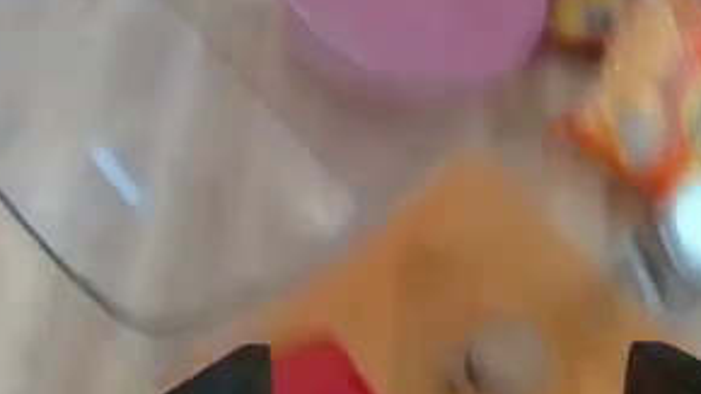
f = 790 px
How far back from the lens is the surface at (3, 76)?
16.8in
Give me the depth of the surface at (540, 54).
19.9in
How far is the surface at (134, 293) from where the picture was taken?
15.0in
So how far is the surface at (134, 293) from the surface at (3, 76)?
5.6in
